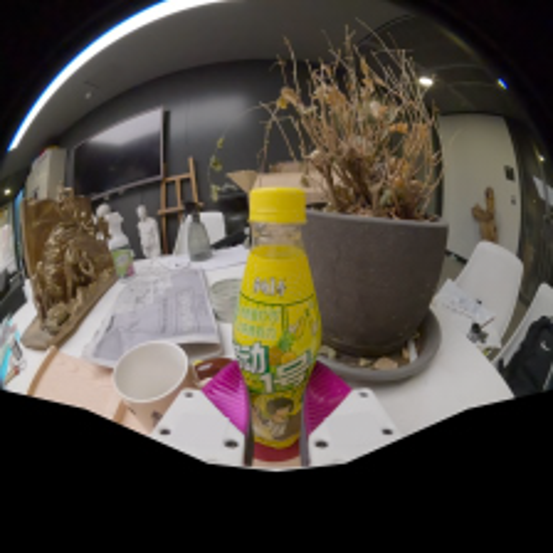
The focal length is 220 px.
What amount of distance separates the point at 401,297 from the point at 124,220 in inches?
108.23

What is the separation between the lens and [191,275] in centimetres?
57.4

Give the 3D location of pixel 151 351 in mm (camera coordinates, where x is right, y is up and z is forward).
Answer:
(-135, -82, 194)

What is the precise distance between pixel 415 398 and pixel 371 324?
12.8 cm

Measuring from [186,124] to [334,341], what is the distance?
2508mm

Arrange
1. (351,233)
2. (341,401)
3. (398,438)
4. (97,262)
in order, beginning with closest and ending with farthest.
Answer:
(398,438) → (341,401) → (351,233) → (97,262)

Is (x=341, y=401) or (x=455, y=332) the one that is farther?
(x=455, y=332)

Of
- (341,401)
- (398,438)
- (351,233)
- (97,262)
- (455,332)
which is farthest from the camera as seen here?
(97,262)

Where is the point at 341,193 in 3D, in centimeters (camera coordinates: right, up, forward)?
(9.5, 12.0, 29.0)

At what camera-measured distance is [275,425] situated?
5.10 inches

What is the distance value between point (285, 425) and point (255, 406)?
0.107ft

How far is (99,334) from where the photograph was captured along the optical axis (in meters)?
0.30

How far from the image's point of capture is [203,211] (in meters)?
2.16

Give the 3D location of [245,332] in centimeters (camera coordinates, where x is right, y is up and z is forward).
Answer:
(-1.5, -2.8, 10.3)

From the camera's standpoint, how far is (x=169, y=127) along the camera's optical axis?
5.642 feet

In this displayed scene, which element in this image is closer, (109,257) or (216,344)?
(216,344)

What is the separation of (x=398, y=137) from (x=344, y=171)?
299.4 cm

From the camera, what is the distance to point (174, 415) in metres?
0.07

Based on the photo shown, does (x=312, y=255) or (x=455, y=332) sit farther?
(x=455, y=332)

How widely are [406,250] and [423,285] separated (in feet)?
0.18

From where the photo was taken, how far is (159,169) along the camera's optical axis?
1834mm

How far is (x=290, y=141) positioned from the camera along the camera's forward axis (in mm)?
1999

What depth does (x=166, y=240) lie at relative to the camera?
219.6 centimetres
